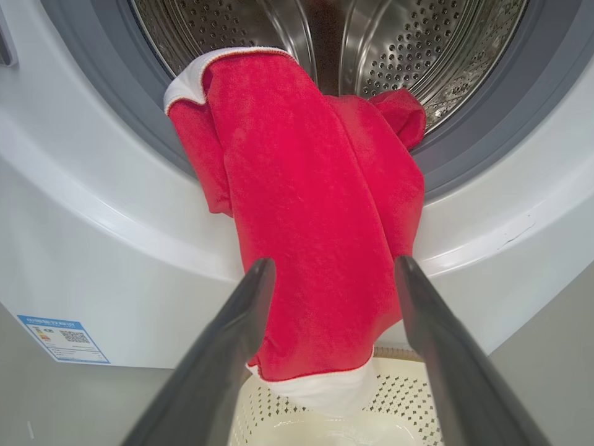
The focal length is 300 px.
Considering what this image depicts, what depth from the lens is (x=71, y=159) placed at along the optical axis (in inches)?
8.90

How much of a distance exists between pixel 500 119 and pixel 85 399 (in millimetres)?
552

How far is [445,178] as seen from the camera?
219 mm

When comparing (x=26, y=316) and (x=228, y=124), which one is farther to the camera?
(x=26, y=316)

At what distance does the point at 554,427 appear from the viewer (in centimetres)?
40.4

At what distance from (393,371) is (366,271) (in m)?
0.205

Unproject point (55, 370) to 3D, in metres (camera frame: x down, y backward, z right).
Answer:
(0.198, -0.431, -0.324)

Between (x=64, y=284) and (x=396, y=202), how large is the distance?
0.311 meters

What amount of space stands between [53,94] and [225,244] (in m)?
0.157

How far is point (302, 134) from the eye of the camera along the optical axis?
203mm

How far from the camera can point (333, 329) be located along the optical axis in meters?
0.234

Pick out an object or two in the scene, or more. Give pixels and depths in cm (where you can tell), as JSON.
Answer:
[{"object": "grey rubber ring", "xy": [495, 123]}, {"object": "steel drum", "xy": [370, 43], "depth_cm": 42.9}]

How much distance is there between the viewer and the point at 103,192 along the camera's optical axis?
244 millimetres

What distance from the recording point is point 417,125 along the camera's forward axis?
25.3 cm

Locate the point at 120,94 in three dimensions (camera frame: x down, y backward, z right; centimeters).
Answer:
(-8.1, -19.7, -11.0)

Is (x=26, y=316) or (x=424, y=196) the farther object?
(x=26, y=316)

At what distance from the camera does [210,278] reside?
0.286 m

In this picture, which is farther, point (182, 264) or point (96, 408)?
point (96, 408)
